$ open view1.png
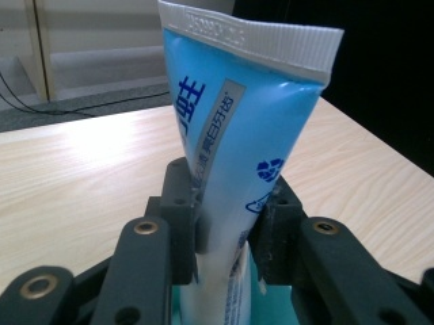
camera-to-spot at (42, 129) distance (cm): 32.7
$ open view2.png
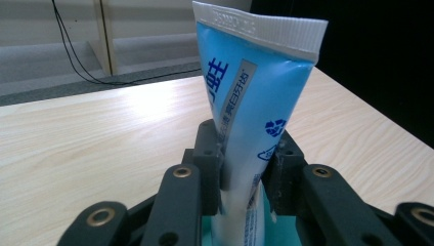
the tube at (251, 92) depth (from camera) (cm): 7.2
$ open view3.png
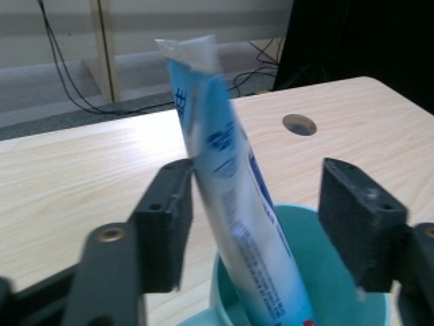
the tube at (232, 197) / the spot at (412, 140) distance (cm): 42.9
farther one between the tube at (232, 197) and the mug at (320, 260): mug
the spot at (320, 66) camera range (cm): 132.7
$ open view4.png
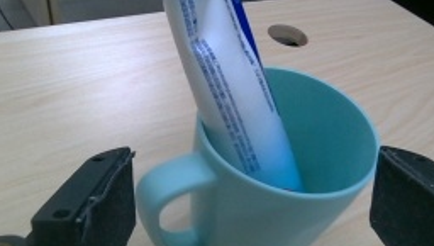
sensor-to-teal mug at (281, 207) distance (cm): 14.4
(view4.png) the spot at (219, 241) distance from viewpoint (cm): 18.3
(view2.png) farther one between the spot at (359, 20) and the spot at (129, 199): spot at (359, 20)
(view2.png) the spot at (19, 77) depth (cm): 121.4
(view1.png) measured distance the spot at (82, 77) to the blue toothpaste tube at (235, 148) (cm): 167.7
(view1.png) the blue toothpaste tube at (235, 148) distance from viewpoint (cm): 7.4
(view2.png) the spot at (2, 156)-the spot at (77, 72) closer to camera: spot at (2, 156)
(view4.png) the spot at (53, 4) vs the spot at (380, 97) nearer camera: spot at (380, 97)
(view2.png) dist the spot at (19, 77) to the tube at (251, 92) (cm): 160.6
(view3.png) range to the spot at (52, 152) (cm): 32.0
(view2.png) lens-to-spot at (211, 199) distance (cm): 8.1
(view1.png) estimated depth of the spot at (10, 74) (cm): 136.6
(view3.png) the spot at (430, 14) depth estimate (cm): 86.7
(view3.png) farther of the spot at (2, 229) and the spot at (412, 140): spot at (412, 140)
